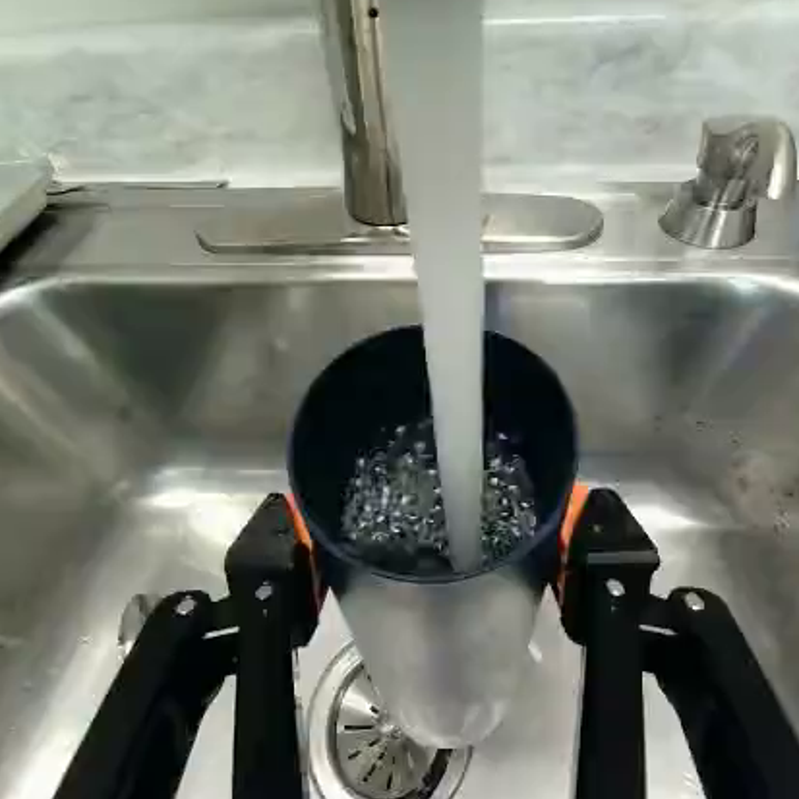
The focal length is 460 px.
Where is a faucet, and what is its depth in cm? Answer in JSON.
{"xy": [747, 157], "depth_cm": 21.9}
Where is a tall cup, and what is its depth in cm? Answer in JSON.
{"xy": [442, 641], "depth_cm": 11.2}
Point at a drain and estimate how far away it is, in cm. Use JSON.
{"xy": [385, 784], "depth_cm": 29.5}
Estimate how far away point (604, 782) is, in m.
0.08
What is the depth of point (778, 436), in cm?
28.3
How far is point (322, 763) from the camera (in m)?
0.30
